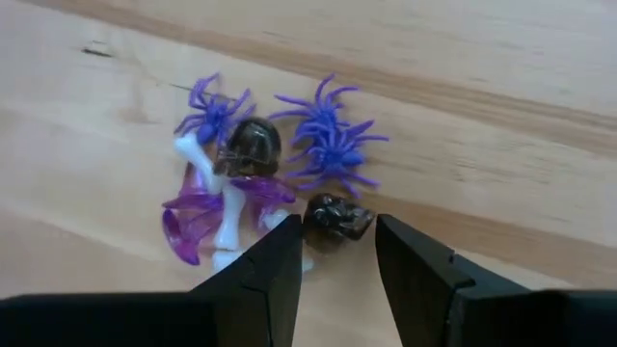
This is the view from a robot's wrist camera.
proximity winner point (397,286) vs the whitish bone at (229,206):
Point (397,286).
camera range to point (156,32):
5 inches.
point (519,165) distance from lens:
4 inches.
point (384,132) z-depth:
4 inches.
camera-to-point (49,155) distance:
5 inches.
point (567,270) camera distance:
4 inches.
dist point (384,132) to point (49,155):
5 inches.
